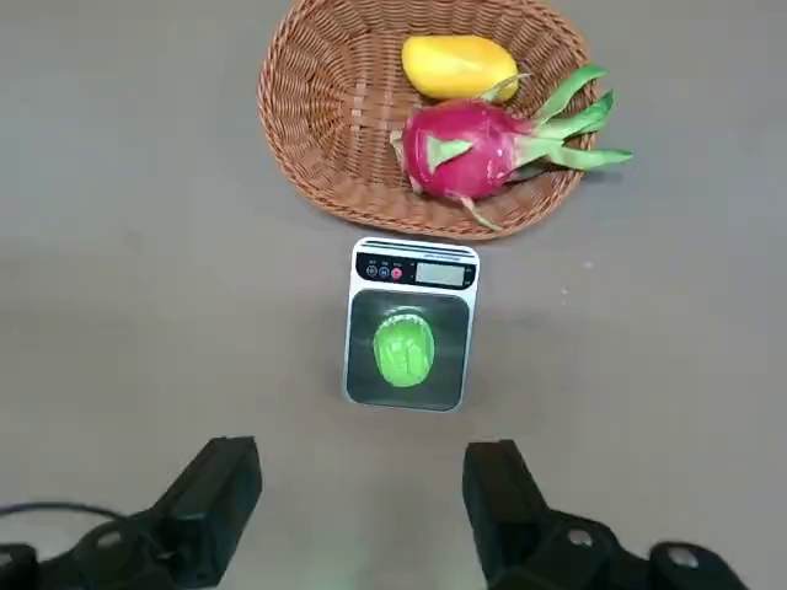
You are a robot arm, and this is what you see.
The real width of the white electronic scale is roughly 14.4 centimeters.
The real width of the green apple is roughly 6.5 centimeters.
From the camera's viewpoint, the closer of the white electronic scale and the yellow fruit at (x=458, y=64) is the yellow fruit.
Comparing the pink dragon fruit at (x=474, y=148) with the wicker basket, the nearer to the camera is the pink dragon fruit.
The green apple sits 49.3 centimeters from the camera.
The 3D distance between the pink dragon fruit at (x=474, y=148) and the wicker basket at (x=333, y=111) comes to 19.4 centimeters.
